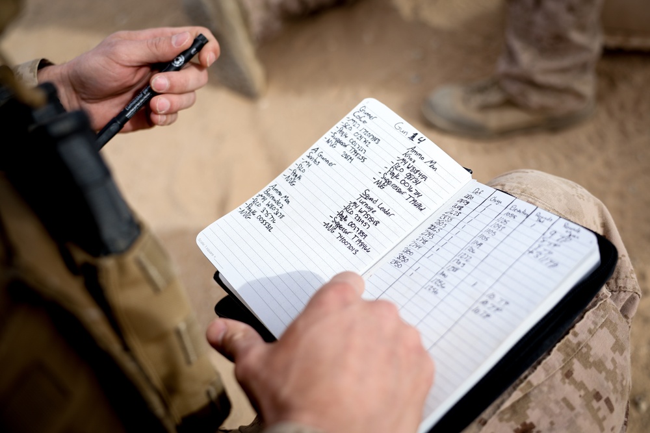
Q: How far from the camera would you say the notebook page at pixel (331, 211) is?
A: The depth is 0.490 meters.
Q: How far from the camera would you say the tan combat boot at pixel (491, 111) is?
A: The depth is 0.975 meters.
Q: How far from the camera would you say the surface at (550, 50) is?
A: The depth is 0.907 meters.
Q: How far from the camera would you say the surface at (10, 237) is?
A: The depth is 0.366 meters.
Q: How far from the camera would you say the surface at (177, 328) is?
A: The depth is 0.403 meters.
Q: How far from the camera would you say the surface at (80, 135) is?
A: The depth is 0.354 meters.
